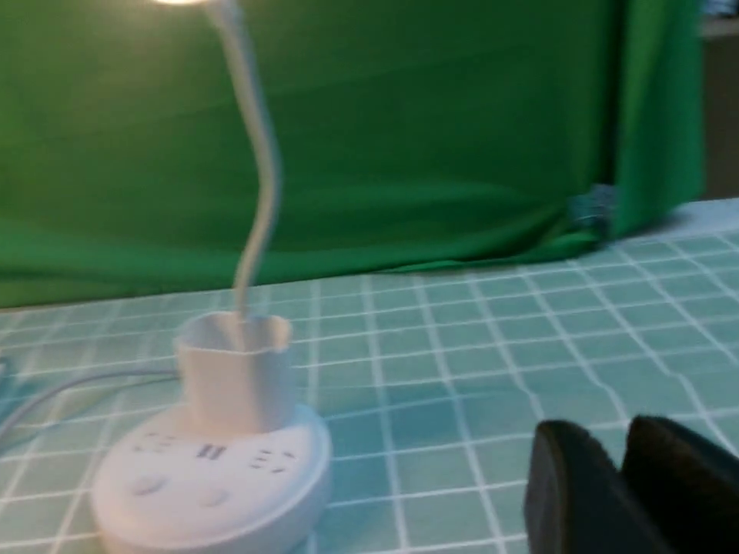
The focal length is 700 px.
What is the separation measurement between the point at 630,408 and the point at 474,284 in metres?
0.205

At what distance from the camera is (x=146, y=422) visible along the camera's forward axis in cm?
42.4

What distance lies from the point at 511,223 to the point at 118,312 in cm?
37.3

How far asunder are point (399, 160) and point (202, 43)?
19.9 centimetres

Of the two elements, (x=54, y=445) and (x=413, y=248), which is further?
(x=413, y=248)

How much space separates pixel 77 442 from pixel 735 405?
421 millimetres

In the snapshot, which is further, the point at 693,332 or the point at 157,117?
the point at 157,117

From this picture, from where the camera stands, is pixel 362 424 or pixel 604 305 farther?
pixel 604 305

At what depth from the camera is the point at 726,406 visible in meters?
0.442

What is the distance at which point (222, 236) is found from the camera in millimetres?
660

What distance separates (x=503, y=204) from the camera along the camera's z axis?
0.654m

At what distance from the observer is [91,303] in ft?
2.136

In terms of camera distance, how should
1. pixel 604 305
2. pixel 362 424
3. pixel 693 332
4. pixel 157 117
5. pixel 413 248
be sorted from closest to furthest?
pixel 362 424, pixel 693 332, pixel 604 305, pixel 157 117, pixel 413 248

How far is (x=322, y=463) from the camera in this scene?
1.252 feet

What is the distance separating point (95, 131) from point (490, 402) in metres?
0.419

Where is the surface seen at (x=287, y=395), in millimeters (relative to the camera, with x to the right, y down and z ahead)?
(-48, 69, 405)

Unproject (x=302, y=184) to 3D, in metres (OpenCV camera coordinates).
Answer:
(-0.062, -0.086, 0.642)

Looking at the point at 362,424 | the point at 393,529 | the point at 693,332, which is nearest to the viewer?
the point at 393,529

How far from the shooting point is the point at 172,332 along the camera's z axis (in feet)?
1.926

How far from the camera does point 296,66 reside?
1.976ft

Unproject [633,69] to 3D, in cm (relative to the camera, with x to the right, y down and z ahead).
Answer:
(22.6, -17.8, 61.5)

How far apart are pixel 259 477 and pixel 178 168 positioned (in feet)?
1.169

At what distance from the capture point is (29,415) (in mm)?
491
